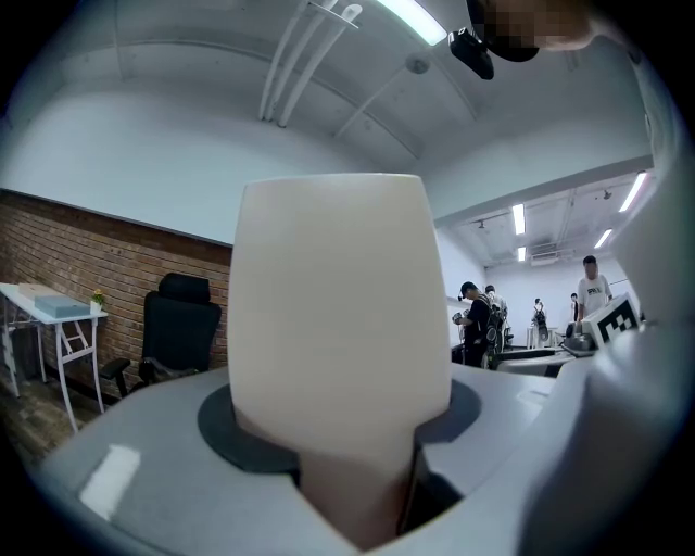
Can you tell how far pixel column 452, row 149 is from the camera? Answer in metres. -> 1.529 metres
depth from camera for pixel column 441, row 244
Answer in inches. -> 112.8 inches
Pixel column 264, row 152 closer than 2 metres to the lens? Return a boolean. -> true
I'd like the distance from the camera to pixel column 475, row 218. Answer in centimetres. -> 279.8 centimetres
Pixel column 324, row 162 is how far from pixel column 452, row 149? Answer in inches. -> 63.4 inches
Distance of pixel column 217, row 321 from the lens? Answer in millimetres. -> 887 millimetres
